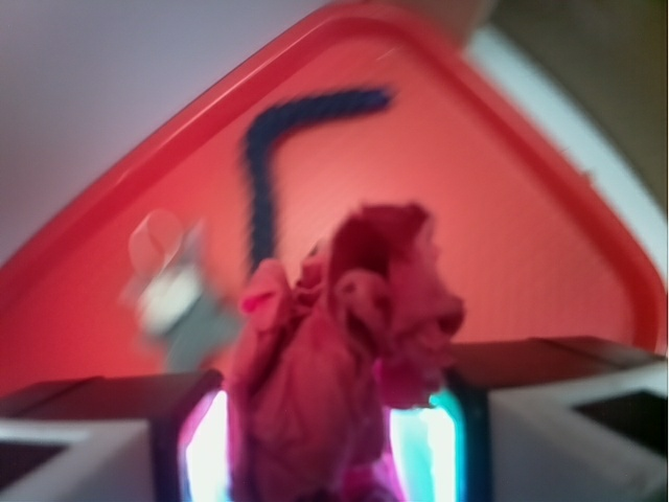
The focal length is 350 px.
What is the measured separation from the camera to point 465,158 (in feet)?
0.681

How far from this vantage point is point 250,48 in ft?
0.648

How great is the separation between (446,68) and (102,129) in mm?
204

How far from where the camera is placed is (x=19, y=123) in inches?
5.89

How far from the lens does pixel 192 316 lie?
180 millimetres

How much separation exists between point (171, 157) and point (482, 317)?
0.695 feet

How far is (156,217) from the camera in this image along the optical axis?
0.215 metres

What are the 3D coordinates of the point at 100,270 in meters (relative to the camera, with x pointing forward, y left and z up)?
(0.215, 0.139, -0.009)

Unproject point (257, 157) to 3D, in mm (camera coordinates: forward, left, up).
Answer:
(201, 35, 58)

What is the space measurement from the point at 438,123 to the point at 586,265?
0.125m

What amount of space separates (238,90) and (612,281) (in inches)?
10.05

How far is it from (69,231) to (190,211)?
0.080 m

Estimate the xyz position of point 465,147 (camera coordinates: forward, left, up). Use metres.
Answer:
(0.208, -0.091, 0.066)

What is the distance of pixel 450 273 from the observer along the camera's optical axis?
20.3 cm

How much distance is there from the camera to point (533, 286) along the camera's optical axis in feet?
0.655

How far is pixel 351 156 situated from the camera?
0.211 metres

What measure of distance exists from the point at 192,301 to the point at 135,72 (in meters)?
0.121

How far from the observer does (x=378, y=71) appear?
214 millimetres
